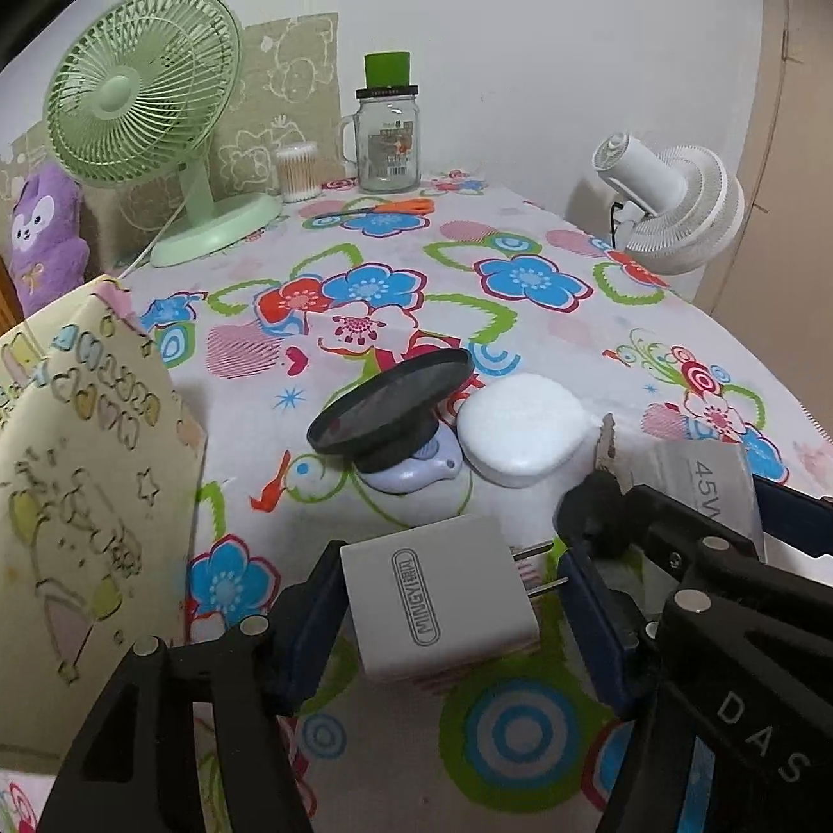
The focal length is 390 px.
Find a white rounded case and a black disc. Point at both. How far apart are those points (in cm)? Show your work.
White rounded case: pixel (524, 425), depth ~ 15.0 cm
Black disc: pixel (389, 400), depth ~ 15.1 cm
Difference in the image plane ~ 5.3 cm
Depth difference = 15.1 - 15.0 = 0.1 cm
Distance = sqrt(difference in the image plane**2 + depth difference**2) = sqrt(5.3**2 + 0.1**2) = 5.3 cm
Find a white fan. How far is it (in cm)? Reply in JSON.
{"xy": [673, 198], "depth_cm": 49.7}
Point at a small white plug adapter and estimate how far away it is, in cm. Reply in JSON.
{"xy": [434, 596], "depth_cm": 9.3}
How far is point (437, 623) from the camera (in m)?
0.09
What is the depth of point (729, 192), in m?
0.42
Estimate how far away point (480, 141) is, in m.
0.50
